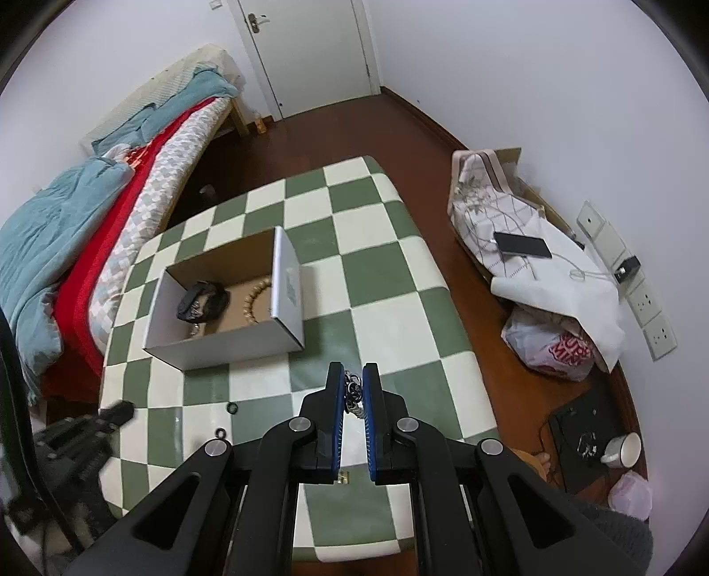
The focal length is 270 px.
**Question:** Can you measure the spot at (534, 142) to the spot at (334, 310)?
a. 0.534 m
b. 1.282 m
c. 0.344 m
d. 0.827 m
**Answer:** d

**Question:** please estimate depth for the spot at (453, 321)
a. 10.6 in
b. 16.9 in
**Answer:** a

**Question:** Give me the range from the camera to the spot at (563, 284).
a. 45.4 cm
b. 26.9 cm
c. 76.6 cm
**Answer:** a

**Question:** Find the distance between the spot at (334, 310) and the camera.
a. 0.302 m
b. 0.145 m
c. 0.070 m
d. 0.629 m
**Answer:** a

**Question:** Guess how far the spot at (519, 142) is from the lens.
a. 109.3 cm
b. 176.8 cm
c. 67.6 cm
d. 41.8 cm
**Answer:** c

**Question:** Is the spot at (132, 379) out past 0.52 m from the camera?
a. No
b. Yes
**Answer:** a

